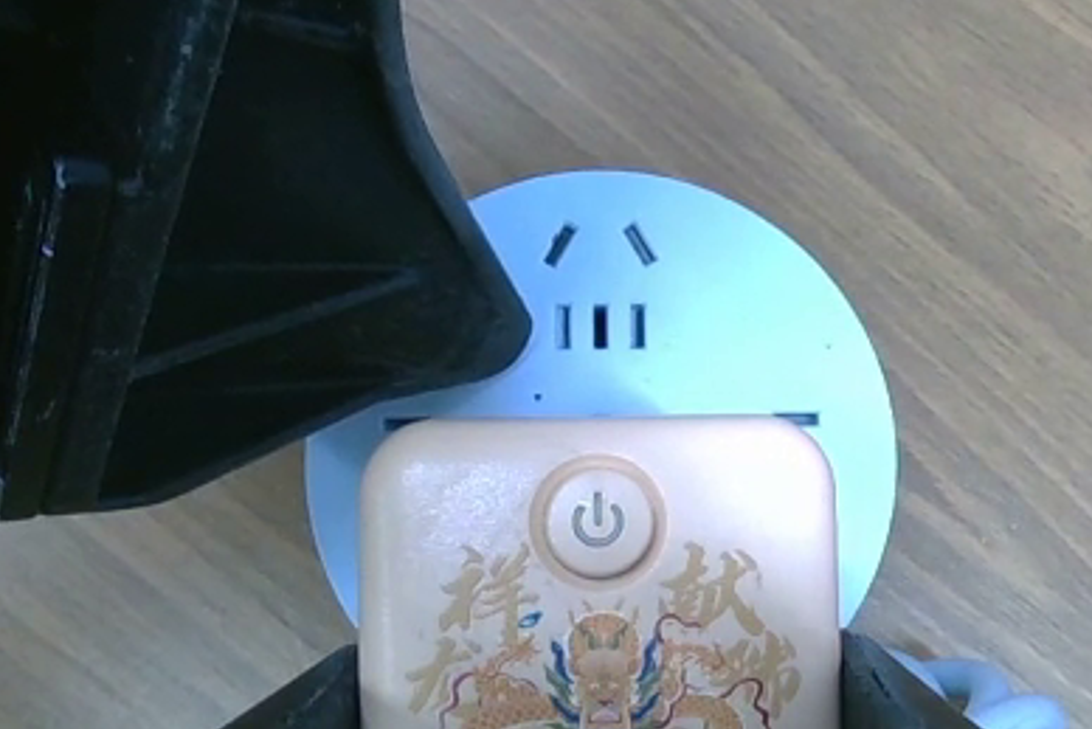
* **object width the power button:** 1.2 cm
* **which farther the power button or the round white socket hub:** The round white socket hub
